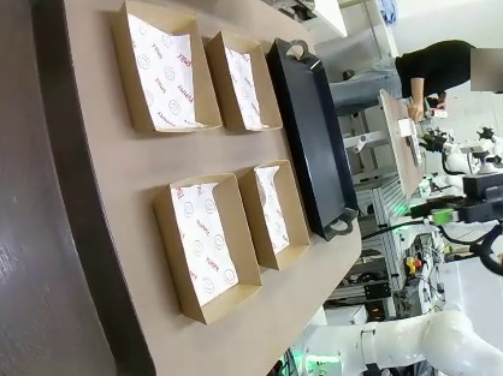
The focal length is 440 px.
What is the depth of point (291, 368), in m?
0.916
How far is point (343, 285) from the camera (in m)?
2.693
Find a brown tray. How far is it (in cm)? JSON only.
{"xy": [33, 354], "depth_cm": 26.0}
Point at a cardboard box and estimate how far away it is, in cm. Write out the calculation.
Position in the image: (228, 201)
Endpoints: (191, 178), (225, 313)
Apparent size = √((225 - 191)² + (313 - 178)²) = 139 px
Physical size ≈ 15.4 cm
Distance = focal length · physical size / apparent size = 440 · 15.4 / 139 = 48.7 cm
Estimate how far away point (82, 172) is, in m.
0.306
